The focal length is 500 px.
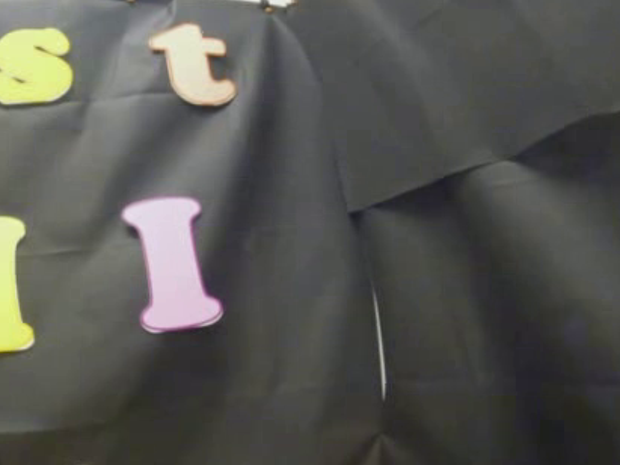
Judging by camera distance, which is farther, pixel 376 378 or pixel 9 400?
pixel 376 378

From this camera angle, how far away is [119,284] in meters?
0.855

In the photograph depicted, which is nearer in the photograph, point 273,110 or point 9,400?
point 9,400

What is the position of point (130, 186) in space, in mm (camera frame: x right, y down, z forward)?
(-358, -111, 931)

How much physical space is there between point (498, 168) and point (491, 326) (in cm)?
32.0

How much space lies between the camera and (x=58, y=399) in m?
0.726

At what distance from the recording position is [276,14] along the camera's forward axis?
4.356 feet

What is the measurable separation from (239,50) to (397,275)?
73.9 centimetres

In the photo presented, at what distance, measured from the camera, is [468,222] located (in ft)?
3.022

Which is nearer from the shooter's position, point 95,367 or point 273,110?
point 95,367

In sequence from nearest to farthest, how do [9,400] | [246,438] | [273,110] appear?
[9,400]
[246,438]
[273,110]

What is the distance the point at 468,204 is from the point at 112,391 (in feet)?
2.604

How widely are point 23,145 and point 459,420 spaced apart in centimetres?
108.4

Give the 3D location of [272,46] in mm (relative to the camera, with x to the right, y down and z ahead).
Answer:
(-57, -577, 1251)

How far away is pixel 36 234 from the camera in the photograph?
80.4cm

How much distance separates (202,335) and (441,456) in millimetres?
582

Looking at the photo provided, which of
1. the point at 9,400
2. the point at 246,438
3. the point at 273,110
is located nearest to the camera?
the point at 9,400

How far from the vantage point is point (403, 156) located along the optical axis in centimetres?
105.1

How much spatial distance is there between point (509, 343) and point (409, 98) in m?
0.587

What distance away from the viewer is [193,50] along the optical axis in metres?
1.131

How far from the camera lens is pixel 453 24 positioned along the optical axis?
0.911 meters

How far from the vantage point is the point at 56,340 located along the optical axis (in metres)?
0.760

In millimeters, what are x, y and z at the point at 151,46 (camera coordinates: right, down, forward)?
(-343, -537, 1083)
